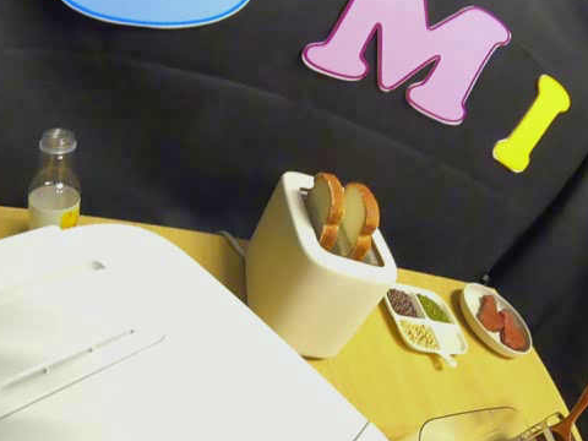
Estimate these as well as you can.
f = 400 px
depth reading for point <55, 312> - 0.166 meters.
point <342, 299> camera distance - 0.403 meters.
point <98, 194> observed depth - 0.572 meters.
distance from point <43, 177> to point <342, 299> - 0.349 meters.
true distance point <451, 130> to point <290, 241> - 0.491 meters.
